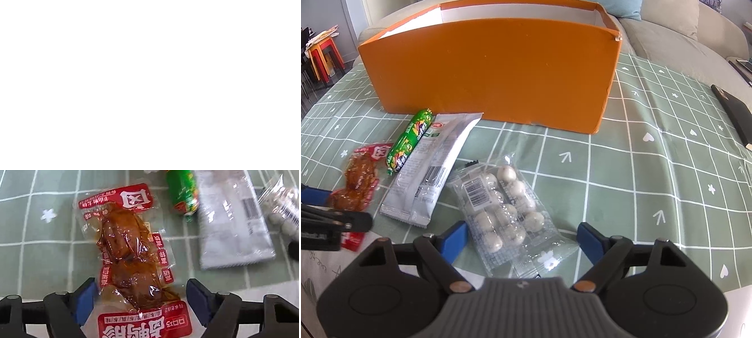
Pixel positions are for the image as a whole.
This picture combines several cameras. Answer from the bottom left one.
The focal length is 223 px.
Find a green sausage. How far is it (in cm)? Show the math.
Position in the image: (180, 178)
Edge pixels: (166, 178), (192, 172)
Size in the image = sqrt((192 - 166)**2 + (178 - 172)**2) = 27 px
True size ~ 2.3 cm
Depth = focal length * true size / size in the image = 223 * 2.3 / 27 = 19.0 cm
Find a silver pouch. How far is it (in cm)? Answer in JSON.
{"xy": [227, 205], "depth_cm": 18.2}
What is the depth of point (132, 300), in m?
0.14
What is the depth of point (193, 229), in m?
0.18
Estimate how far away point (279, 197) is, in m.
0.18
